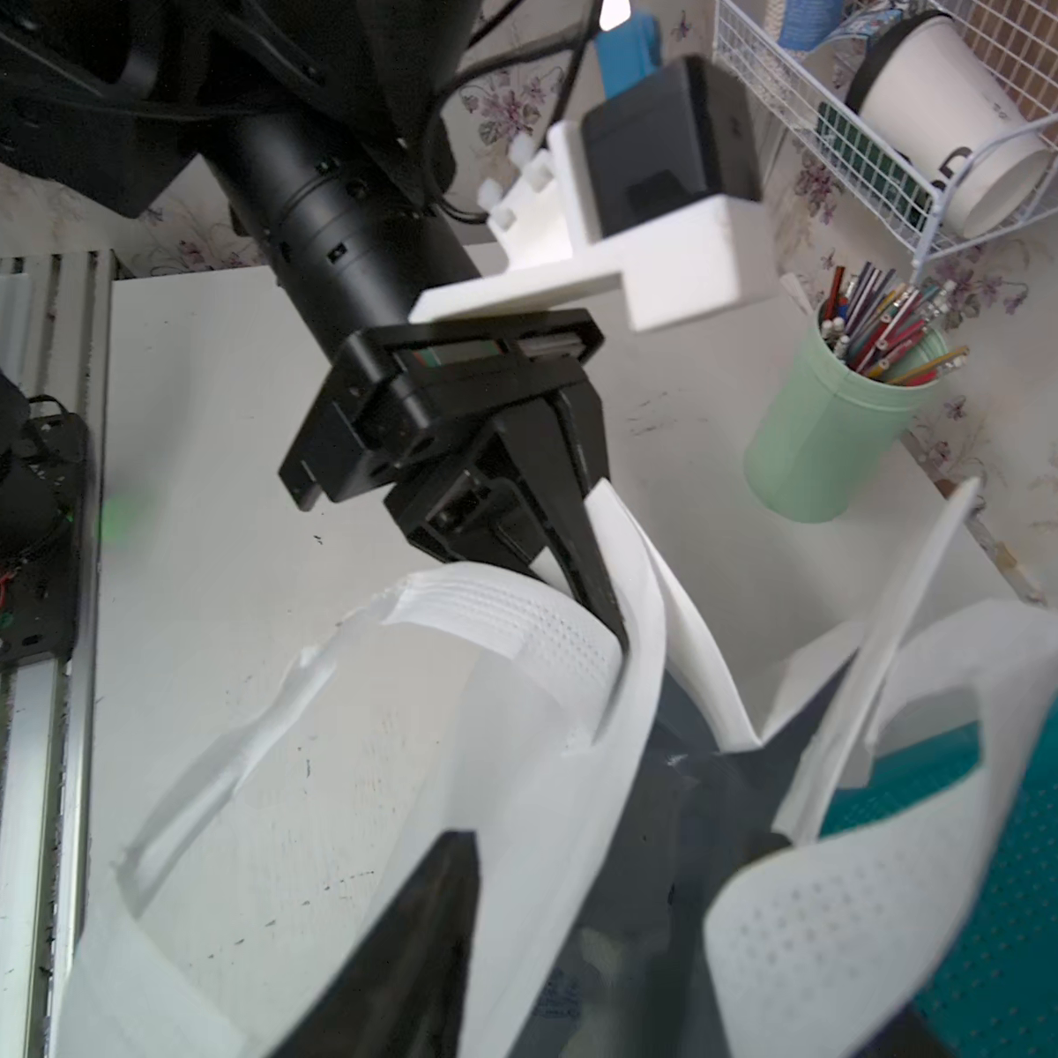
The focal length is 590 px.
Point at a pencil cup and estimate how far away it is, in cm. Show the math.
Position in the image: (834, 420)
Edges: (772, 403), (878, 458)
Size in the image = √((878 - 772)² + (458 - 403)²) = 119 px
True size ≈ 9.2 cm
Distance from the camera = focal length · true size / size in the image = 590 · 9.2 / 119 = 45.6 cm
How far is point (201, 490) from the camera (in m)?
0.471
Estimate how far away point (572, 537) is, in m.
0.175
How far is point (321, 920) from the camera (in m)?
0.336
